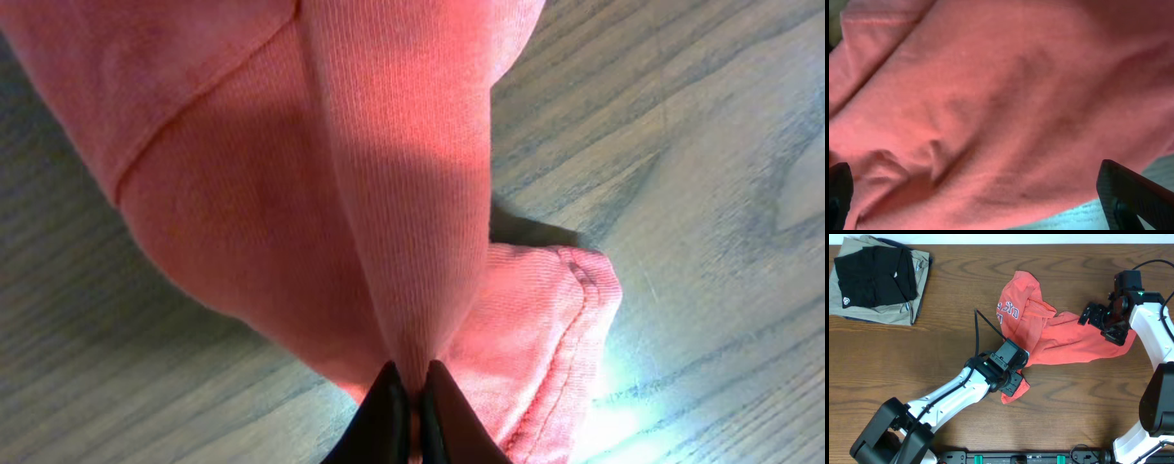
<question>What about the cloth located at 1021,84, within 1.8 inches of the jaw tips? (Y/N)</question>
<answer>N</answer>
